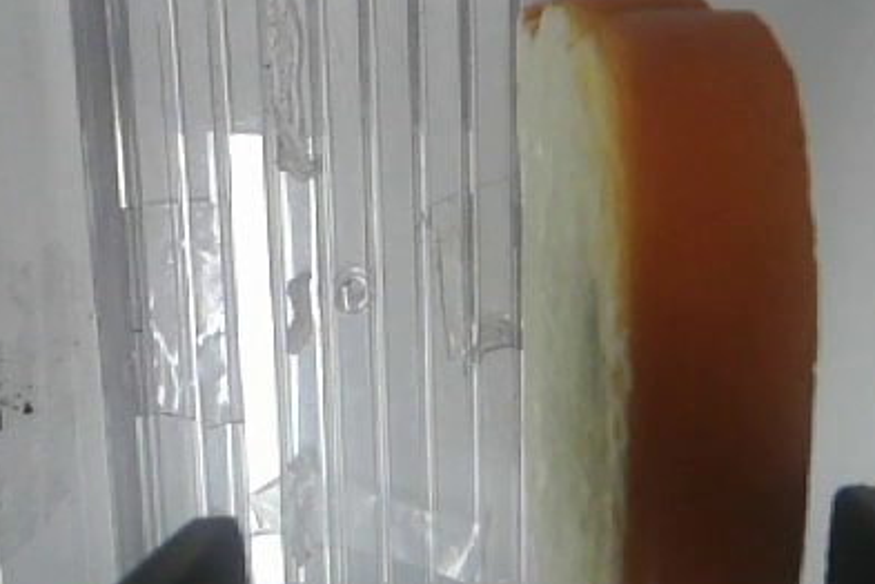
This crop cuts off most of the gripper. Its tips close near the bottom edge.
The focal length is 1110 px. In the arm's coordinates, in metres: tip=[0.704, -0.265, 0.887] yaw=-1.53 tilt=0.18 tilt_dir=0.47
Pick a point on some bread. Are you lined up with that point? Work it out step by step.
Bread: at (666, 221)
Spot straight below the gripper: (542, 373)
Offset right in the picture ~ 0.015 m
Offset up in the picture ~ 0.039 m
Picture right, in the arm's axes = (cos(yaw), sin(yaw)) = (cos(-1.53), sin(-1.53)) = (0.041, -0.999)
Picture up, in the arm's axes = (-sin(yaw), cos(yaw)) = (0.999, 0.041)
Move = offset right * picture right + offset up * picture up = 0.015 * (0.041, -0.999) + 0.039 * (0.999, 0.041) = (0.040, -0.013) m
New position = tip + move = (0.704, -0.265) + (0.040, -0.013) = (0.744, -0.278) m
Distance to move = sqrt(0.040**2 + (-0.013)**2) = 0.042 m
Lined up (within 0.02 m)? 0.042 >= 0.02, so no
